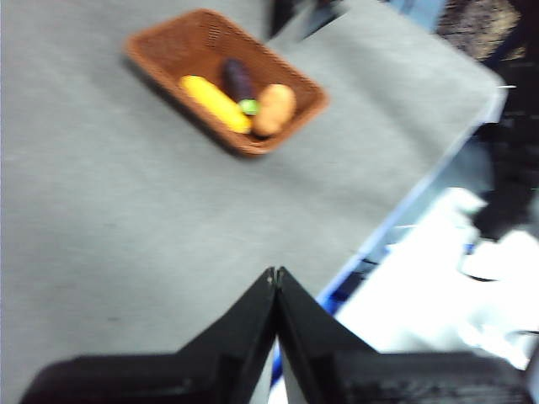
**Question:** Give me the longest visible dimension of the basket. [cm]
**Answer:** Approximately 27.8 cm

